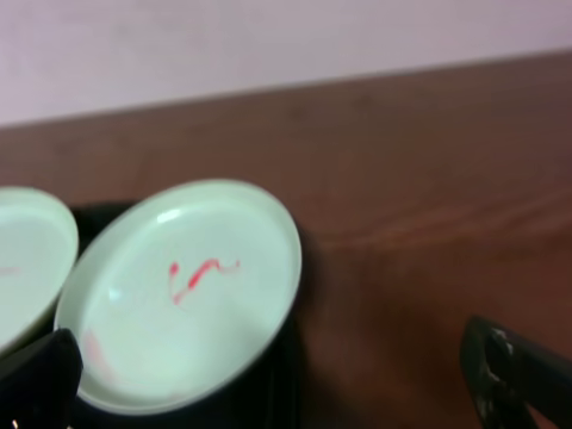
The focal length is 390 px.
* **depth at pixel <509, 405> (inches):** 3
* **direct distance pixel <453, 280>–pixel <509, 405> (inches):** 8
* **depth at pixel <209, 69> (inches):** 22
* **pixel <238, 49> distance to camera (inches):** 21
